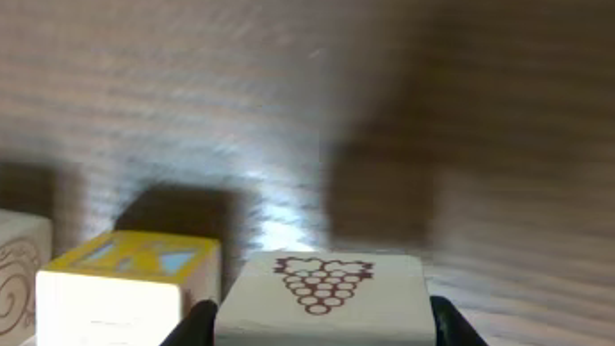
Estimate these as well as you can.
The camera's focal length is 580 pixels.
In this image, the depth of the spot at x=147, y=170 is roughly 14 cm.
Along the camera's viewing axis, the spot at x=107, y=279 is 11 cm out.
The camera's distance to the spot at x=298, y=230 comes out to 14 cm.
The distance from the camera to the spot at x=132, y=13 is 13 cm.
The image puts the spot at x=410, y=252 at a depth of 13 cm.
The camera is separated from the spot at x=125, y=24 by 13 cm.
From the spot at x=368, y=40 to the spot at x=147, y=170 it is 6 cm.
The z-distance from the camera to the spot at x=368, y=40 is 13 cm.
